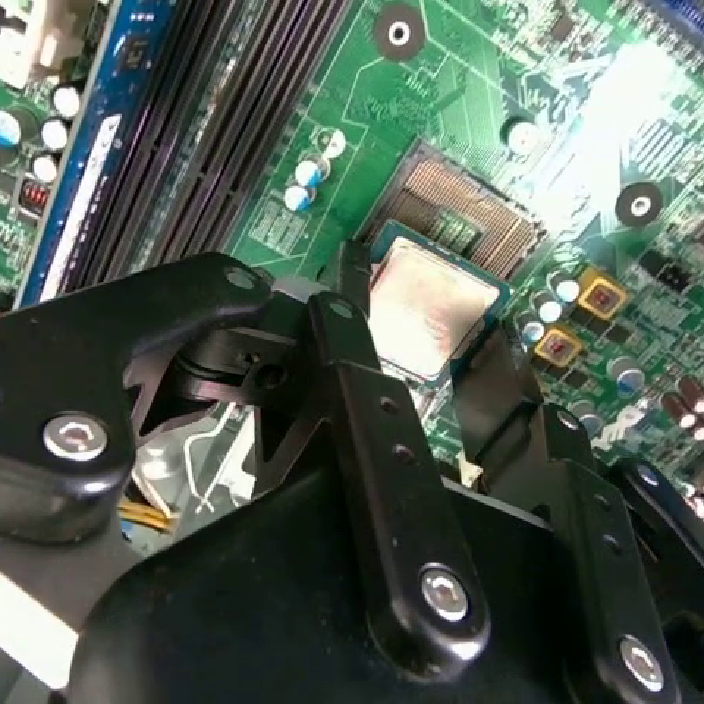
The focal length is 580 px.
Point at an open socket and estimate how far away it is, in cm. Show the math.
Position in the image: (465, 204)
Endpoints: (386, 185), (518, 270)
Span in the image = sqrt((518 - 386)^2 + (270 - 185)^2) = 157 px
Physical span: about 4.4 cm
Depth = focal length * physical span / span in the image = 580 * 4.4 / 157 = 16.3 cm
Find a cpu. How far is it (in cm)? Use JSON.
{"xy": [429, 301], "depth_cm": 15.5}
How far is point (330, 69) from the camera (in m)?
0.139
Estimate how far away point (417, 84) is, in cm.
14.1
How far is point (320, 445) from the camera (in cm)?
9.0
